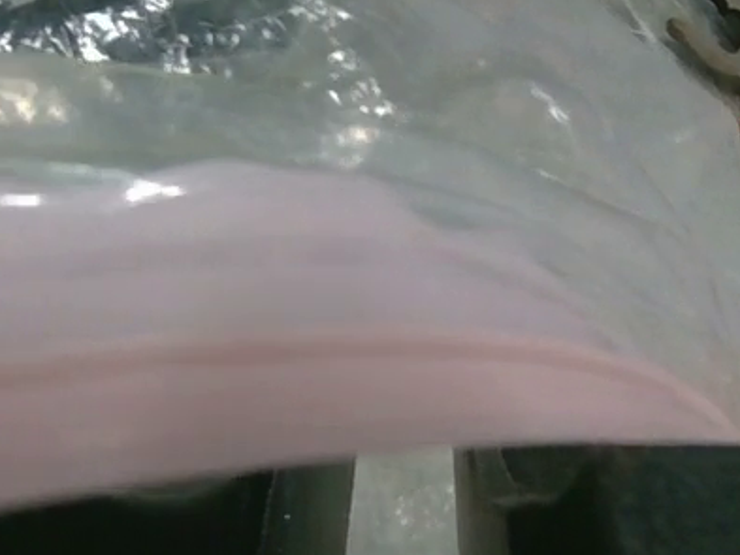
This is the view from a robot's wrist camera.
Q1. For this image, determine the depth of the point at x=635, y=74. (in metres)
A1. 0.273m.

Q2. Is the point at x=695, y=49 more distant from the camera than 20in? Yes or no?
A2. No.

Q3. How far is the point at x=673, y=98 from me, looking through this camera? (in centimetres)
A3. 28.0cm.

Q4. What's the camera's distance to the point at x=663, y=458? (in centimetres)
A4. 3.3cm.

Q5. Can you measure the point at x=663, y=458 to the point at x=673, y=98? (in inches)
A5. 10.8in.

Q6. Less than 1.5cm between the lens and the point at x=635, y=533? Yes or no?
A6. No.

